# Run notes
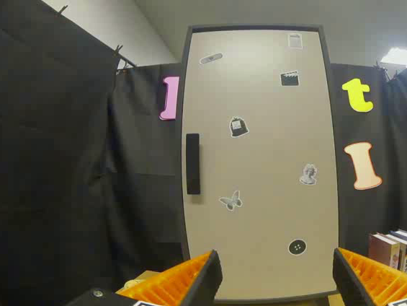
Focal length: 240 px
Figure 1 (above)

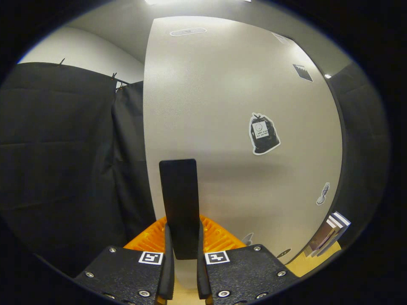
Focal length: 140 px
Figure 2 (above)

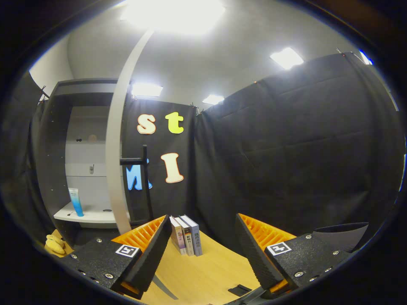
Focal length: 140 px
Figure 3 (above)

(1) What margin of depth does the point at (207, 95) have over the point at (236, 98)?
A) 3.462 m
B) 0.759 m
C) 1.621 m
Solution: C)
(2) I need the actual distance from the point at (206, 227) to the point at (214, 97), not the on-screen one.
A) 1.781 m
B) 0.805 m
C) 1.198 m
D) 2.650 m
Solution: D)
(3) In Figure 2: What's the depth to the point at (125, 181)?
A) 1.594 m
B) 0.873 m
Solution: B)
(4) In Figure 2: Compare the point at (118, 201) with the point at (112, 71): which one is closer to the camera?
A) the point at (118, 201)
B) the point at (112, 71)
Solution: A)
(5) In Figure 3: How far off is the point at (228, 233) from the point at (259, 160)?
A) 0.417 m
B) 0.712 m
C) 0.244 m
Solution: B)
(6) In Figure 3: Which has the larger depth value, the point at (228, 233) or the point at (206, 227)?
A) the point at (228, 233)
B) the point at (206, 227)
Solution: B)
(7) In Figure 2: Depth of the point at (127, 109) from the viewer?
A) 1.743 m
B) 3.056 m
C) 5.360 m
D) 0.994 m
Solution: D)
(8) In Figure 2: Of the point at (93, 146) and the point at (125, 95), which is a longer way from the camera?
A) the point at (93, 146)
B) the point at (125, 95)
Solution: B)
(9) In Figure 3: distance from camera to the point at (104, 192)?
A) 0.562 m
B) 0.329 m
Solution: A)
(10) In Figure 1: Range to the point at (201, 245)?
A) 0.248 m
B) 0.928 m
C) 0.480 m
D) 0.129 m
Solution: C)
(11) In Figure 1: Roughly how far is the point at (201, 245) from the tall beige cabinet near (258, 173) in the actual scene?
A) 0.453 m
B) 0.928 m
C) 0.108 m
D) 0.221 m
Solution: D)
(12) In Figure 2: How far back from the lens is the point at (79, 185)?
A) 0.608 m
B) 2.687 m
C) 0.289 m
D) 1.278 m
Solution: A)
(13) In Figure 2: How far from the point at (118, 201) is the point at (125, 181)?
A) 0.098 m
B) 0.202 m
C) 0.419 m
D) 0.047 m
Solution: B)
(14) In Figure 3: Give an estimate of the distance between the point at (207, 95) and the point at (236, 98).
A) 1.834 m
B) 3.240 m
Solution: A)
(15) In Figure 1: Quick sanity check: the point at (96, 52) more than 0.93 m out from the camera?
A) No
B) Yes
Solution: B)
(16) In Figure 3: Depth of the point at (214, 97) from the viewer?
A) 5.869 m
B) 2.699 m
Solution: B)
